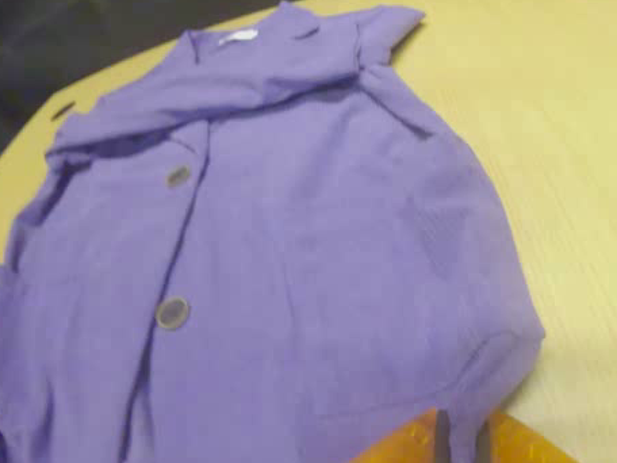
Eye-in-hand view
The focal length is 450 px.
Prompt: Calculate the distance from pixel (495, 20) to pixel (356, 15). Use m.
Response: 0.156 metres

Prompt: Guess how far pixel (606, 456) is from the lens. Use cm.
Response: 11.7 centimetres

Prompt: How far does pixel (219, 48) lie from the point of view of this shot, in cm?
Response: 53.8 centimetres

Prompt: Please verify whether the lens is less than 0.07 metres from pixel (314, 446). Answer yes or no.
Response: no

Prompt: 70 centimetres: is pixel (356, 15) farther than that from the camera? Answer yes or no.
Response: no

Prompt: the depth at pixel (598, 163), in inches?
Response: 8.3 inches

